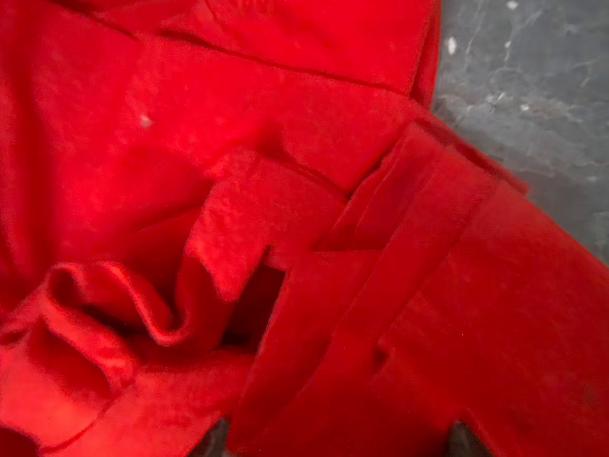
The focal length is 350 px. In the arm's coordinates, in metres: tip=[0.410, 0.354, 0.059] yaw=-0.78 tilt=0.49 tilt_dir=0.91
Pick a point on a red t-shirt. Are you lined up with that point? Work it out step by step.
Red t-shirt: at (185, 138)
Going straight down, the gripper lands at: (347, 372)
Gap right in the image ≈ -0.053 m
Gap up in the image ≈ 0.082 m
Image right, in the arm's axes = (cos(yaw), sin(yaw)) = (cos(-0.78), sin(-0.78)) = (0.711, -0.703)
Image up, in the arm's axes = (-sin(yaw), cos(yaw)) = (0.703, 0.711)
Move = gap right × image right + gap up × image up = -0.053 × (0.711, -0.703) + 0.082 × (0.703, 0.711) = (0.020, 0.096) m
Goal = tip + move = (0.410, 0.354) + (0.020, 0.096) = (0.430, 0.450) m
Length of the move = √(0.020² + 0.096²) = 0.098 m
Lined up (within 0.02 m)? 0.098 ≥ 0.02, so no
